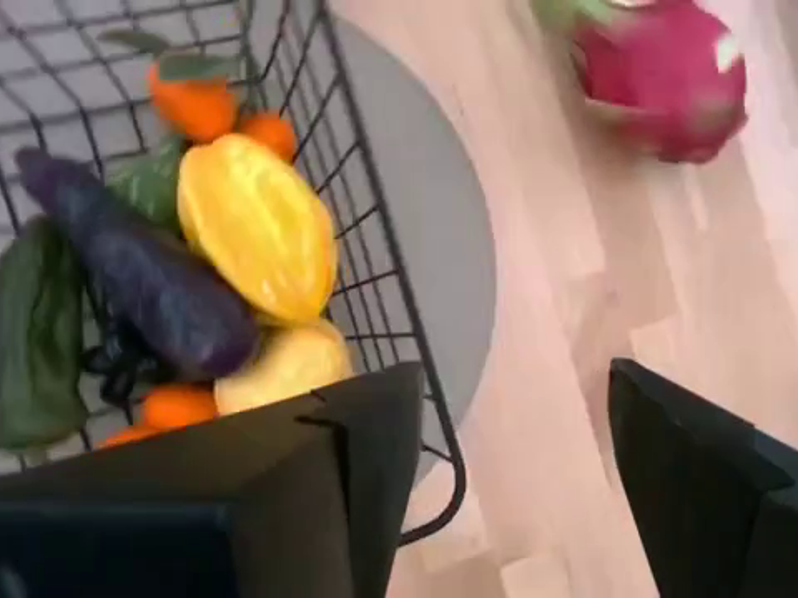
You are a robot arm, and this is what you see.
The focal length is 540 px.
> A gripper heading camera-right to come level with the purple eggplant halts here. Which error is this, stopped short or overshot?
Overshot
> If you counted objects on each side of the photo's vertical midline, which side's count, right or left, would include the basket near (x=25, y=83)?
Left
> Would pushing the purple eggplant toward the gripper mean moving it leftward in the camera's view?
No
